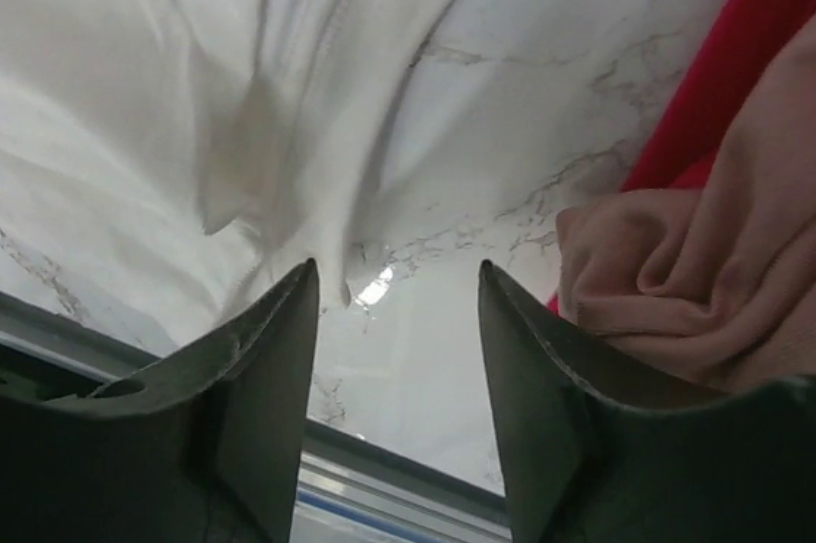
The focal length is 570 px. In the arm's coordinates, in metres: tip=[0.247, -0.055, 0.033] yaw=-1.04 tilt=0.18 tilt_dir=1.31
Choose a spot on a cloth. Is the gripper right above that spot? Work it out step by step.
Cloth: pixel (180, 30)
Going straight down, the gripper lands at: (408, 211)
Offset right in the image ≈ -0.051 m
Offset up in the image ≈ 0.058 m
Image right, in the arm's axes = (cos(yaw), sin(yaw)) = (cos(-1.04), sin(-1.04)) = (0.506, -0.862)
Image up, in the arm's axes = (-sin(yaw), cos(yaw)) = (0.862, 0.506)
Move = offset right × image right + offset up × image up = -0.051 × (0.506, -0.862) + 0.058 × (0.862, 0.506) = (0.024, 0.073) m
Goal = tip + move = (0.247, -0.055) + (0.024, 0.073) = (0.271, 0.018) m
Length of the move = √(0.024² + 0.073²) = 0.077 m
Lined up (within 0.02 m)? 0.077 ≥ 0.02, so no
